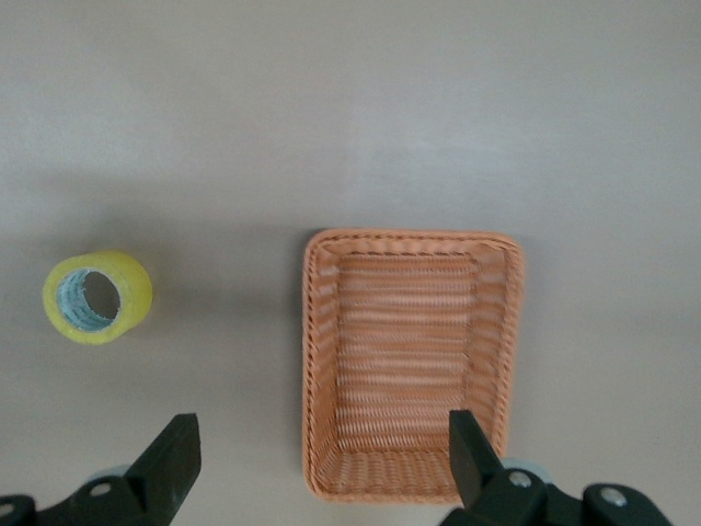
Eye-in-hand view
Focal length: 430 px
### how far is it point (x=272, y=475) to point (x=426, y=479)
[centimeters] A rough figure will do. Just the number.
21

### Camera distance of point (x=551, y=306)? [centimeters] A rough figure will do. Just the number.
54

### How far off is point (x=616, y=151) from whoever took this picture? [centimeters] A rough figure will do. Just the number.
51

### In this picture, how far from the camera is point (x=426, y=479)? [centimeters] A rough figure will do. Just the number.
54

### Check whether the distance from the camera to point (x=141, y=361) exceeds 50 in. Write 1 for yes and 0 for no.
0

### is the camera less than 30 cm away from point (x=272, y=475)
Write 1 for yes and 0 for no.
0

